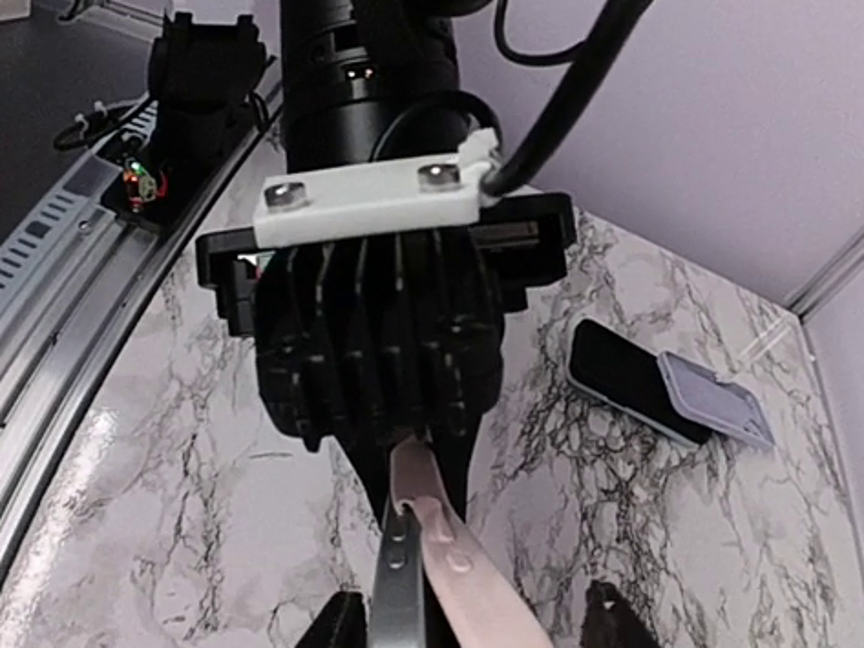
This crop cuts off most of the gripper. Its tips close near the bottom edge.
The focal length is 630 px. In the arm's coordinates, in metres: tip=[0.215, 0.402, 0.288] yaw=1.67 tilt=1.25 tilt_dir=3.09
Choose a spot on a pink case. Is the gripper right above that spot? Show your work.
Pink case: at (501, 637)
Where the gripper would land: (474, 621)
Error right in the image ~ -0.005 m, ignoring height (the point only appears right of the landing spot because of the viewpoint)
Error up in the image ~ -0.008 m
Image right, in the arm's axes = (cos(yaw), sin(yaw)) = (cos(1.67), sin(1.67)) = (-0.099, 0.995)
Image up, in the arm's axes = (-sin(yaw), cos(yaw)) = (-0.995, -0.099)
Move = error right * image right + error up * image up = -0.005 * (-0.099, 0.995) + (-0.008) * (-0.995, -0.099) = (0.008, -0.004) m
Target = tip + move = (0.215, 0.402) + (0.008, -0.004) = (0.223, 0.398) m
Length of the move = sqrt(0.008**2 + (-0.004)**2) = 0.009 m
Lined up (within 0.02 m)? 0.009 < 0.02, so yes
